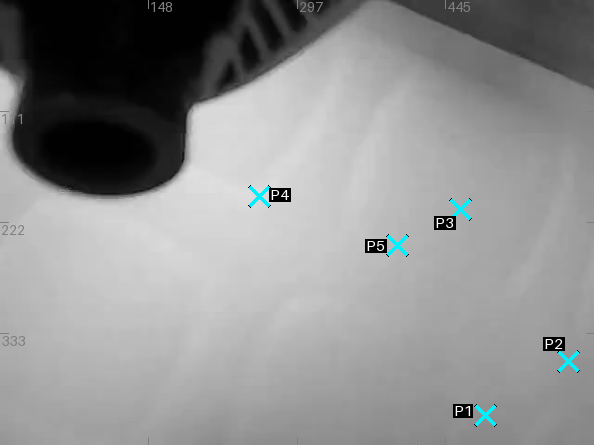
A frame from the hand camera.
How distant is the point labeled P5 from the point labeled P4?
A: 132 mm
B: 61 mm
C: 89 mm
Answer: C
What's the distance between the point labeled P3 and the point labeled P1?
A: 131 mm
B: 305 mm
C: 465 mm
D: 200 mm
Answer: A
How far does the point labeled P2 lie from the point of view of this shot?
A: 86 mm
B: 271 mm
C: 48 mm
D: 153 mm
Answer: B
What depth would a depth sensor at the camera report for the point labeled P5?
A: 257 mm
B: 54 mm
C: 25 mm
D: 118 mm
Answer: A
